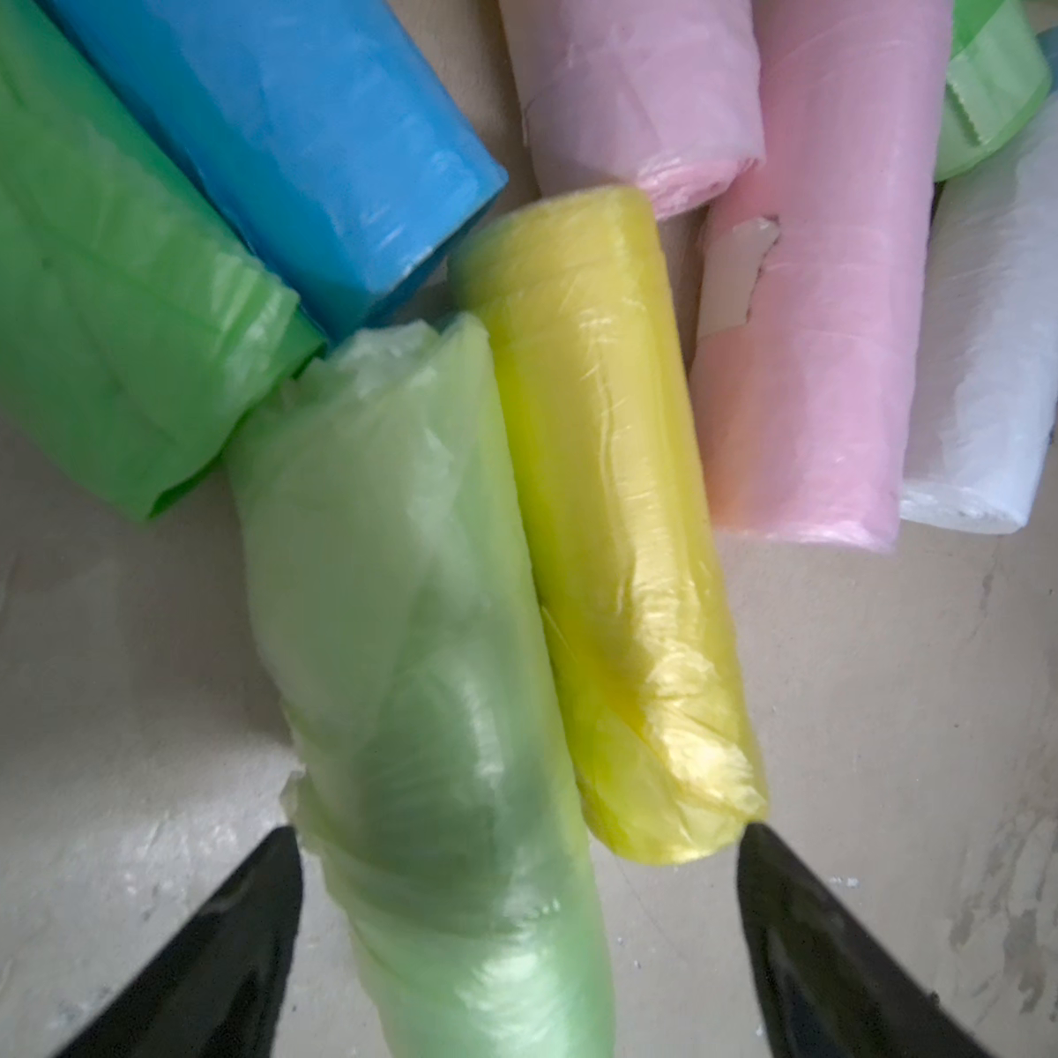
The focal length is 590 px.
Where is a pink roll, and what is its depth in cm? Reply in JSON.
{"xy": [818, 226], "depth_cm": 13.3}
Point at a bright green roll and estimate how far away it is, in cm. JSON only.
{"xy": [1001, 75], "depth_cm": 15.9}
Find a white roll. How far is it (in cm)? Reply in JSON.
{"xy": [1024, 218], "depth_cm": 17.2}
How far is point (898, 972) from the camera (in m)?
0.065
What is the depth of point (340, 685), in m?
0.091
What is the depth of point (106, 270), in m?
0.076
